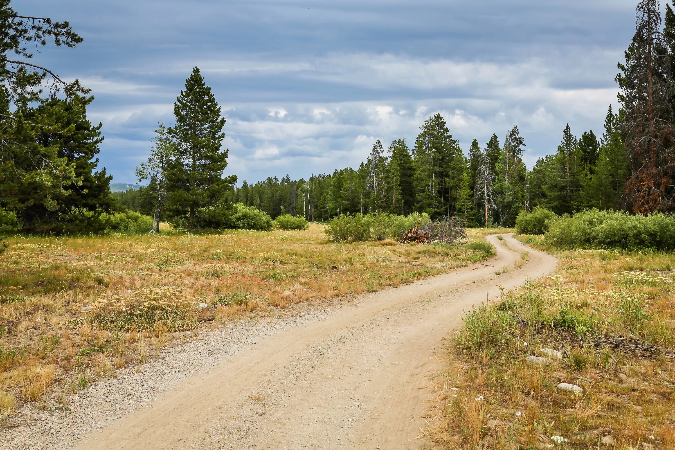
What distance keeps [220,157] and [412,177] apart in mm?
41202

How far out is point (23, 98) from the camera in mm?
9648

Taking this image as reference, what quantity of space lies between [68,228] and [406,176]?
187 ft

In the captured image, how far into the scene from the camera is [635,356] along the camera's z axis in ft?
19.9

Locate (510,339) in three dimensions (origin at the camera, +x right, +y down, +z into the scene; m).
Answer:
(3.23, 2.14, 6.81)

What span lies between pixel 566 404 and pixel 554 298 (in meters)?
5.34

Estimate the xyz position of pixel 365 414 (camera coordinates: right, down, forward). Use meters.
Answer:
(0.37, 2.53, 4.86)

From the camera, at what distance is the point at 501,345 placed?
6.71m

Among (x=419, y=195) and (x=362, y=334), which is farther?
(x=419, y=195)

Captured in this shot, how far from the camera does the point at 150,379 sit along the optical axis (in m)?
5.74

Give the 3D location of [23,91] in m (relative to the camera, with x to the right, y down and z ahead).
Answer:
(-8.27, -3.52, 9.61)

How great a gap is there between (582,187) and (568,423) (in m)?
60.8

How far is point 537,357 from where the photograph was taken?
597cm

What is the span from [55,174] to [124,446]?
821 centimetres

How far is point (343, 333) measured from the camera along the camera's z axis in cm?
826

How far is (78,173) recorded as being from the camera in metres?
26.4

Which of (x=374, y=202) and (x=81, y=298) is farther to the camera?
(x=374, y=202)

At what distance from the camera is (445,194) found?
69.6 meters

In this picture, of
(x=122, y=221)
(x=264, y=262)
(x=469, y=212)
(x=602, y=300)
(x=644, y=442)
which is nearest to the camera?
(x=644, y=442)

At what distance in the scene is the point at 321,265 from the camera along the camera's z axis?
17.6 meters

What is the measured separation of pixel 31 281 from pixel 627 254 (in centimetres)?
2661

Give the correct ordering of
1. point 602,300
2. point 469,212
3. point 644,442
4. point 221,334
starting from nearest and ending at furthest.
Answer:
point 644,442
point 221,334
point 602,300
point 469,212

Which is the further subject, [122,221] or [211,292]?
[122,221]
